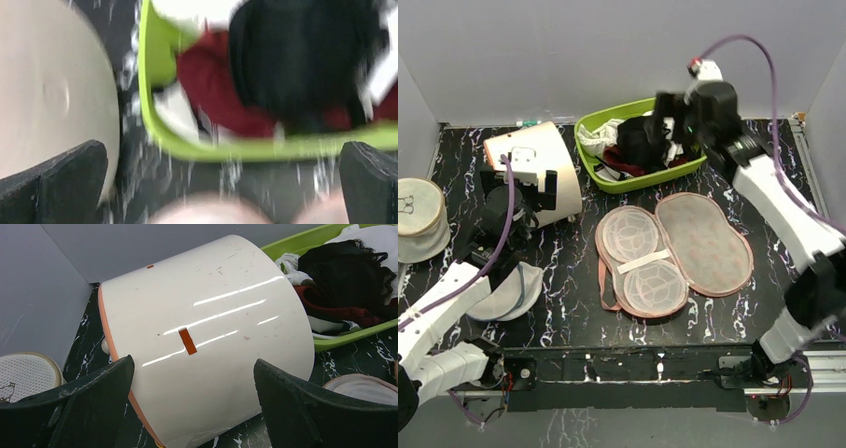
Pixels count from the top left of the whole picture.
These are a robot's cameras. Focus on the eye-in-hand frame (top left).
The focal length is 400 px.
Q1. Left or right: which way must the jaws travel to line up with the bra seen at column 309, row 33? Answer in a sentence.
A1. Horizontally, the bra seen at column 309, row 33 is offset from the gripper to the right.

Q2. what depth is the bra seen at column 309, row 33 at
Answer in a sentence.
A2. The bra seen at column 309, row 33 lies at roughly 14.8 in from the camera.

